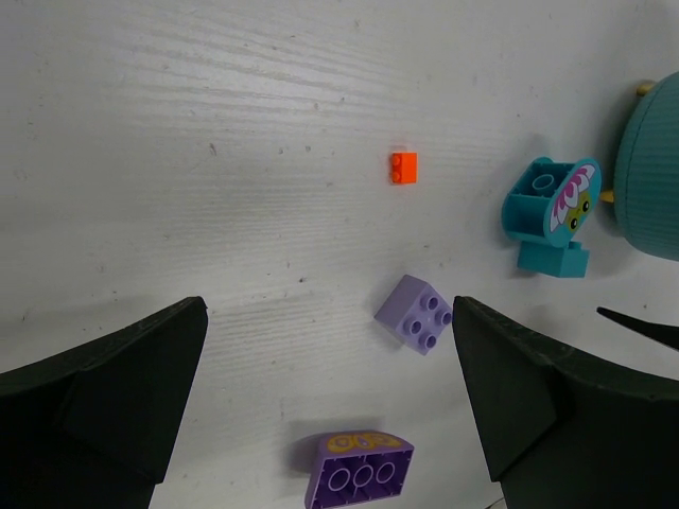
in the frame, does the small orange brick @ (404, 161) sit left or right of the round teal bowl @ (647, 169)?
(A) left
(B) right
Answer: A
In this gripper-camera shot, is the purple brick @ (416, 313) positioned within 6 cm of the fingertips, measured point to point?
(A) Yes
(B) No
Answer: B
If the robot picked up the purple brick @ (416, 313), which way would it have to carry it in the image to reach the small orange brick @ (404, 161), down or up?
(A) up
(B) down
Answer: A
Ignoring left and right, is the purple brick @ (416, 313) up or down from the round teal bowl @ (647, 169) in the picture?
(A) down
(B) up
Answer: A
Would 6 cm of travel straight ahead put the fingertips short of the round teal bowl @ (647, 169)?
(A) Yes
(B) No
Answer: A
